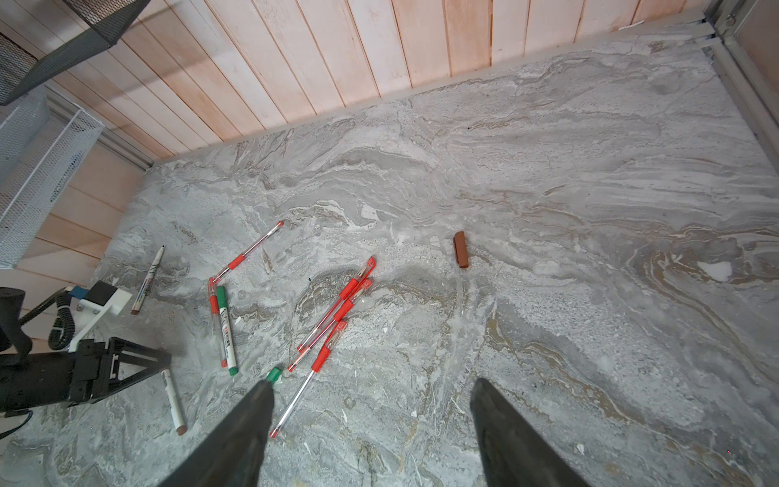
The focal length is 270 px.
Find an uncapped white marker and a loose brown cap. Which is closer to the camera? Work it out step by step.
Uncapped white marker: pixel (147, 280), depth ≈ 52.9 cm
Loose brown cap: pixel (461, 250), depth ≈ 32.4 cm
Comparison: 32.4 < 52.9
Closer: loose brown cap
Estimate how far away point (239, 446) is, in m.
0.071
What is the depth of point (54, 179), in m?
0.546
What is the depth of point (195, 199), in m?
0.596
